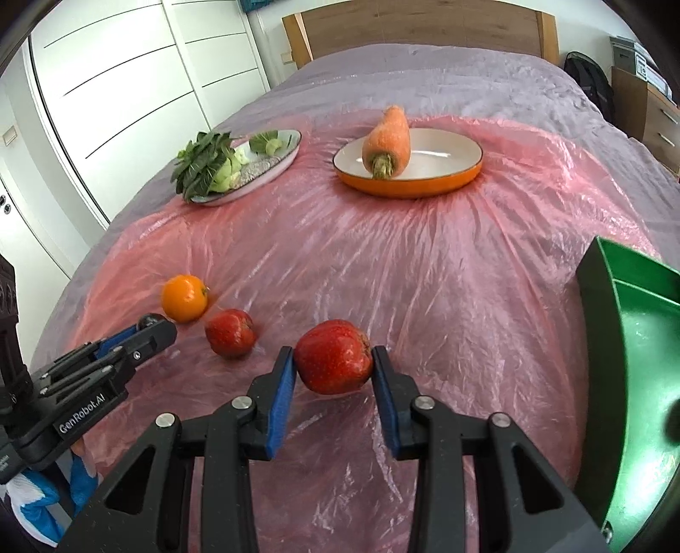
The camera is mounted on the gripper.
distance from camera to the red fruit at (333, 357) (meters)? Answer in JSON.
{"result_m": 0.101}
What is the depth separation between the spot at pixel (256, 146) and the spot at pixel (223, 96), the farther of the two (meters)? Answer in JSON.
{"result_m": 0.639}
Where along the depth axis is the spot at pixel (192, 217), counting from the camera (meters)? Answer in JSON.
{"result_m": 0.288}
Need depth of the spot at pixel (243, 104) from the camera. In meters, please. Answer in JSON.
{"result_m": 1.192}
Measured from the camera, is the spot at pixel (345, 306) farther than the spot at pixel (188, 303)? Answer in JSON.
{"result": false}
What's the camera's distance to the spot at pixel (293, 92) (meters)? Answer in JSON.
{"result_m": 0.738}
